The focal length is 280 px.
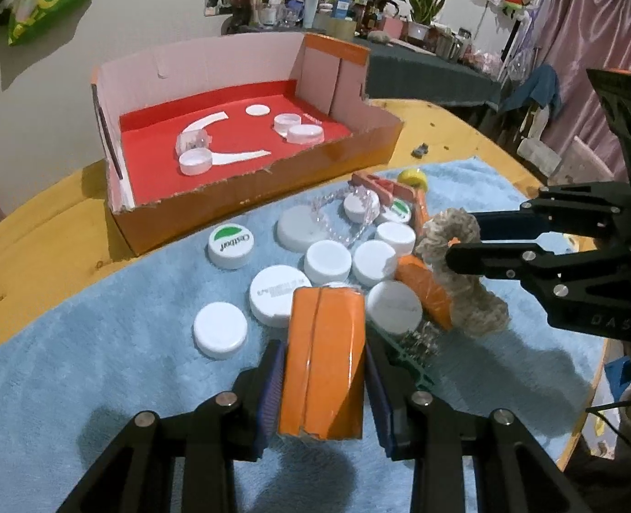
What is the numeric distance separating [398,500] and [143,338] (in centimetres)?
18.0

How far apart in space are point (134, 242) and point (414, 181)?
0.241 m

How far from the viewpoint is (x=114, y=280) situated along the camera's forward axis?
0.164m

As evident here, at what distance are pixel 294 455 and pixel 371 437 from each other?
0.044m

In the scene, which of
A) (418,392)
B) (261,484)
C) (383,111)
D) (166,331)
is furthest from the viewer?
(383,111)

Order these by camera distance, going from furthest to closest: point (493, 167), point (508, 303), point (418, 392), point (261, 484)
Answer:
1. point (493, 167)
2. point (508, 303)
3. point (261, 484)
4. point (418, 392)

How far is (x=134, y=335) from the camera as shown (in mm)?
144

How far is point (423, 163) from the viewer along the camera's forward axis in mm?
325

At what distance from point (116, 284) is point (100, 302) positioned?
0.019m

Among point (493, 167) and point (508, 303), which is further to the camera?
point (493, 167)

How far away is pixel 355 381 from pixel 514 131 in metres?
2.332

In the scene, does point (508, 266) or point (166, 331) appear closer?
point (508, 266)

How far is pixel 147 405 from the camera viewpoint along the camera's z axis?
121mm

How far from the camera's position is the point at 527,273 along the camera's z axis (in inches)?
4.03

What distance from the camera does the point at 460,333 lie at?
17.6cm

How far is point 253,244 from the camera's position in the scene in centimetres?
18.5

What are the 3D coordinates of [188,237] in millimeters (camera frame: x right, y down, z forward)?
(-96, -16, 196)

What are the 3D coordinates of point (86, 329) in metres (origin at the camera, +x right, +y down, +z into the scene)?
(-0.156, 0.046, 0.138)

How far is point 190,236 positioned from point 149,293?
0.054 metres

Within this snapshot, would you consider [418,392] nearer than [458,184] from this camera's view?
Yes

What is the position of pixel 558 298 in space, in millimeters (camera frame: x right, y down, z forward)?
(99, 15, 81)

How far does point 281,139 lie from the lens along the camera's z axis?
0.292m

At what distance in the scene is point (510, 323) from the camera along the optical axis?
18.7 cm
